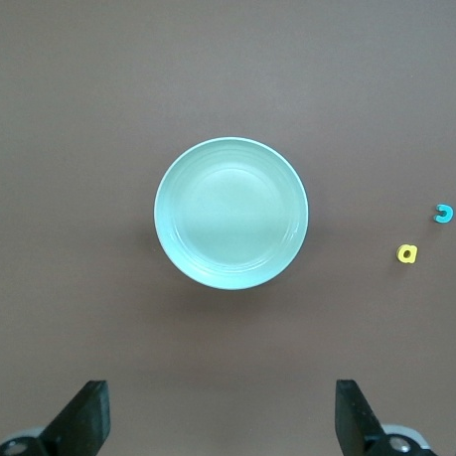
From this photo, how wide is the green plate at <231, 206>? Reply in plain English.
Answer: Around 19.5 cm, I'd say.
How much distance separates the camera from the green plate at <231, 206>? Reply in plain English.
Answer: The camera is 50.9 cm from the green plate at <231, 206>.
